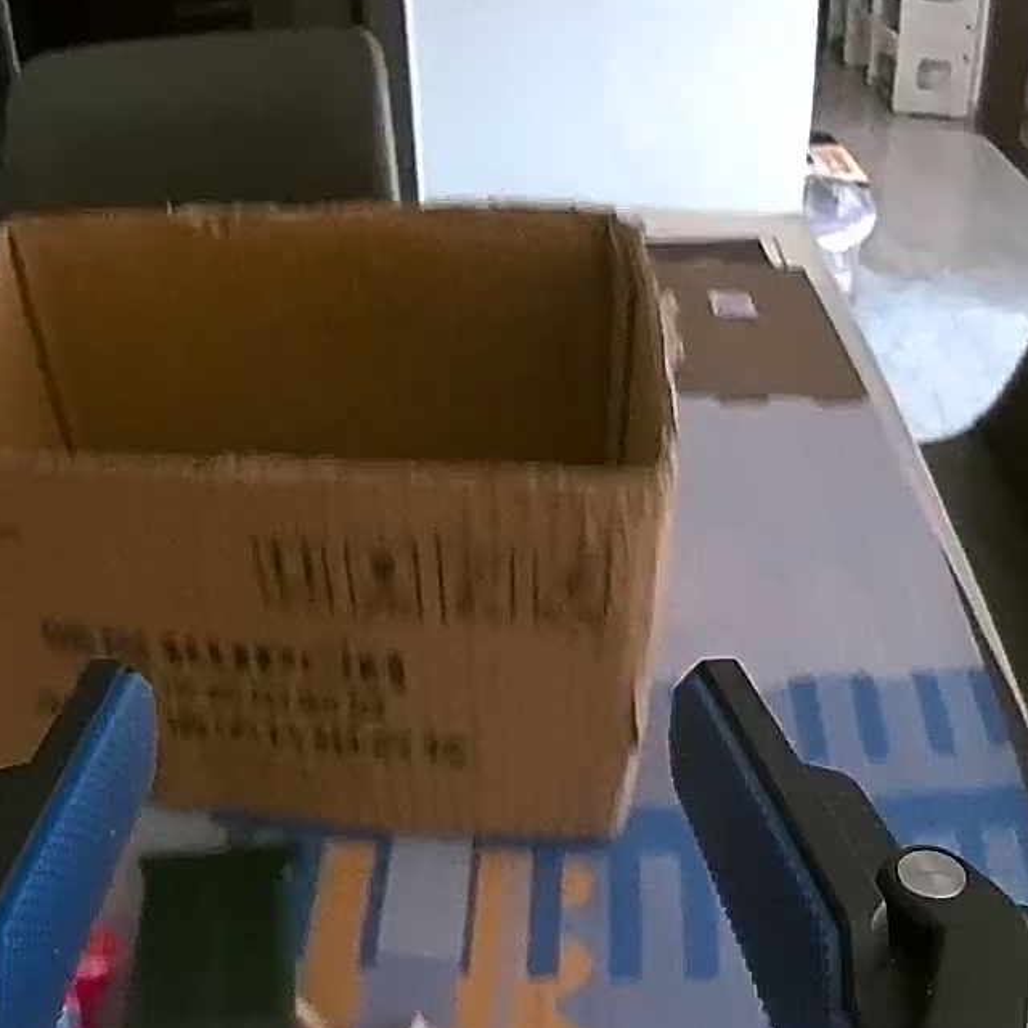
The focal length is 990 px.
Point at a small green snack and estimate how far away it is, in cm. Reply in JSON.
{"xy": [206, 1015], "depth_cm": 22.3}
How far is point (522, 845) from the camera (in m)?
0.29
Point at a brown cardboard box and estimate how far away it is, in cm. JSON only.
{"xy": [420, 588], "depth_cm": 22.4}
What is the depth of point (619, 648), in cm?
22.8
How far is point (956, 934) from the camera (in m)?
0.06
